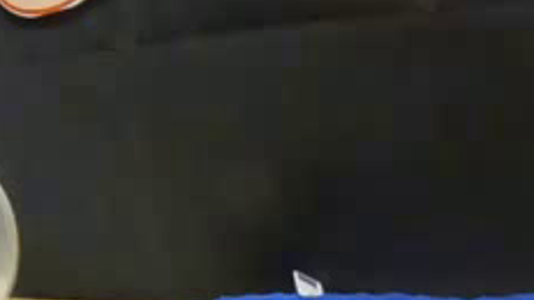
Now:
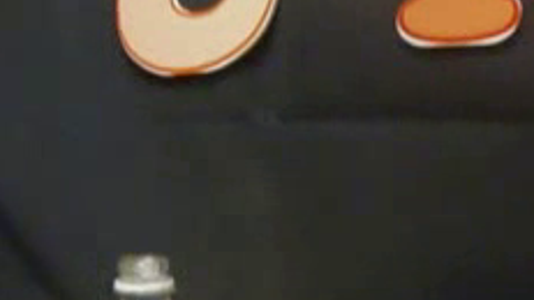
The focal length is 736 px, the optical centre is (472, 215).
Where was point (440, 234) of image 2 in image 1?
[292, 138]
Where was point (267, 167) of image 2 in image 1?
[128, 93]
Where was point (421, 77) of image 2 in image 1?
out of view
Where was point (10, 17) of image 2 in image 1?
out of view
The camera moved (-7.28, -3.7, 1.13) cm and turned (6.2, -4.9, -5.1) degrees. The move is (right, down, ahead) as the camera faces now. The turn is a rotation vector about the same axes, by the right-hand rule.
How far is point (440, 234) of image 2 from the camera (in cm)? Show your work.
Match in image 1: (292, 138)
Lens distortion: too large to triangulate
Depth by eye: about 64.1 cm
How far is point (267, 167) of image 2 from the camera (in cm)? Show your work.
Match in image 1: (128, 93)
Lens distortion: too large to triangulate
Depth by eye: about 69.0 cm
